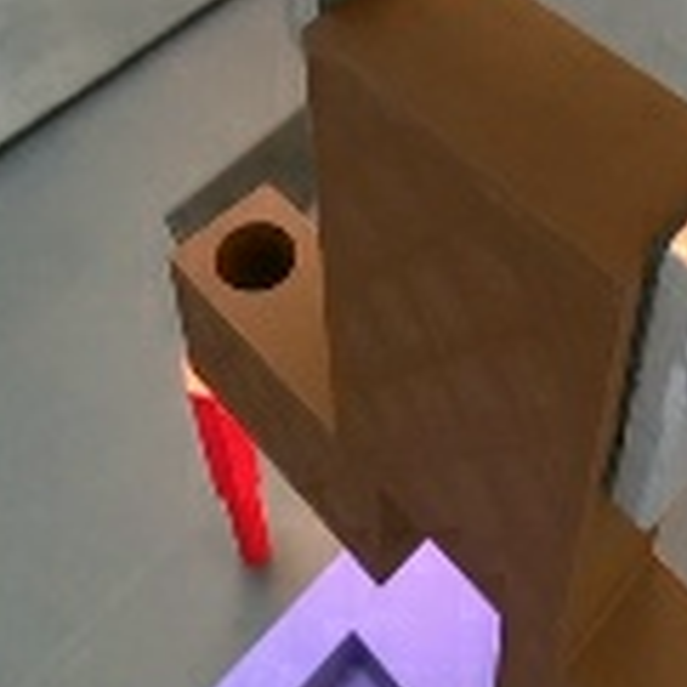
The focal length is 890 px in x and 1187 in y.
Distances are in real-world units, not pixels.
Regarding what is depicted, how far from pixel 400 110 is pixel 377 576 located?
103 mm

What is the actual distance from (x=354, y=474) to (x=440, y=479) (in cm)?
3.3

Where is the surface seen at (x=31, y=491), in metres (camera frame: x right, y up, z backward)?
(-0.157, -0.057, -0.465)

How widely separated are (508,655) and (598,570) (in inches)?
1.19

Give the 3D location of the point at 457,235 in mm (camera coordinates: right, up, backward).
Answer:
(18, 12, -137)

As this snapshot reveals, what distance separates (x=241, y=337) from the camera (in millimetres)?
223

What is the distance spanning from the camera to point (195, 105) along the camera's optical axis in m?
0.615

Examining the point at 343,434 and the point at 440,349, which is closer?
the point at 440,349

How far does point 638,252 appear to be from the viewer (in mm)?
117

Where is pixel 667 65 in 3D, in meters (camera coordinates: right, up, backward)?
(0.202, 0.130, -0.554)

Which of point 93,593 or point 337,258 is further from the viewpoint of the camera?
point 93,593

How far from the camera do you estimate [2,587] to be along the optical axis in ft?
1.434

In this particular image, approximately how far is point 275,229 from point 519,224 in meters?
0.126

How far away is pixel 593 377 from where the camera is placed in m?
0.123

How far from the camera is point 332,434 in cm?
20.4

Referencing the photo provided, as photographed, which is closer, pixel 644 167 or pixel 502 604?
pixel 644 167

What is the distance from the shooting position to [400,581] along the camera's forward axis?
355 mm

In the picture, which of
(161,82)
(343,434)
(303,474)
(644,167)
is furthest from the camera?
(161,82)

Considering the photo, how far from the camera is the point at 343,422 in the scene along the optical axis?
196 millimetres

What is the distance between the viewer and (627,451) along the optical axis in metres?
0.134

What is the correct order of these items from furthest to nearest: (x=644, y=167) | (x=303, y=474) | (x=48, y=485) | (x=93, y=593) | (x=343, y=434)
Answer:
(x=48, y=485)
(x=93, y=593)
(x=303, y=474)
(x=343, y=434)
(x=644, y=167)

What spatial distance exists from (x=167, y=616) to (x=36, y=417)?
12.5 cm

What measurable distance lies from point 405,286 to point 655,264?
48 millimetres
